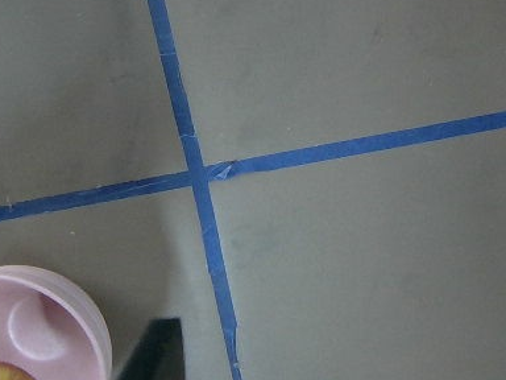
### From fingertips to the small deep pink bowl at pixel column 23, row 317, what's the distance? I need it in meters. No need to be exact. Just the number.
0.31

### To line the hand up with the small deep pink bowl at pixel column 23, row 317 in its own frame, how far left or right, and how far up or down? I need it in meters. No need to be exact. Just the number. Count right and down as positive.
-0.20, 0.10

